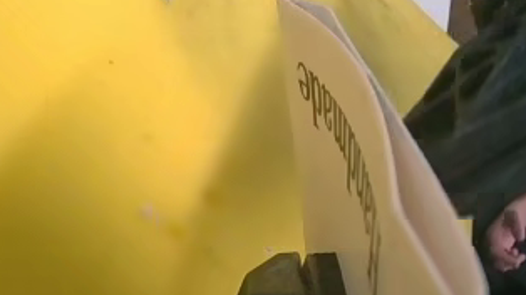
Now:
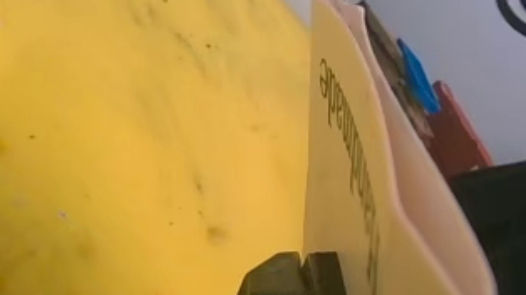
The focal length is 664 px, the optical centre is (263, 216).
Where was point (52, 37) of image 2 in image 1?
[234, 81]
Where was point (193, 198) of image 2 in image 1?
hidden
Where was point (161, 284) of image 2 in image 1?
out of view
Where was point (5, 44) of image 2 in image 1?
[202, 96]
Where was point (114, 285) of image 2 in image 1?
out of view
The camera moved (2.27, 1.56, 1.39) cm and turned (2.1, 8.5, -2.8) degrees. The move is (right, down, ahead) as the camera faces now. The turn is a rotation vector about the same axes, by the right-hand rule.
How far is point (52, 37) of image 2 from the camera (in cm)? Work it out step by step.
Same point in image 1: (234, 81)
Lens distortion: small
With the camera's turn undone = (234, 81) rotated by (-2.1, -8.5, 2.8) degrees = (141, 100)
Parallax in x = 141 - 52 = 89 px
Pixels from centre = 141 - 263 = -122 px
Depth = (focal length * move right - pixels from centre * move ahead) / parallax = (664 * 2.27 - (-122) * 1.39) / 89 = (1507.28 - (-169.58)) / 89 = 1676.86 / 89 = 18.8 cm
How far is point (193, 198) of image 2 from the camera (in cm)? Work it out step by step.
Same point in image 1: hidden, so can't triangulate
Estimated depth: about 20.9 cm
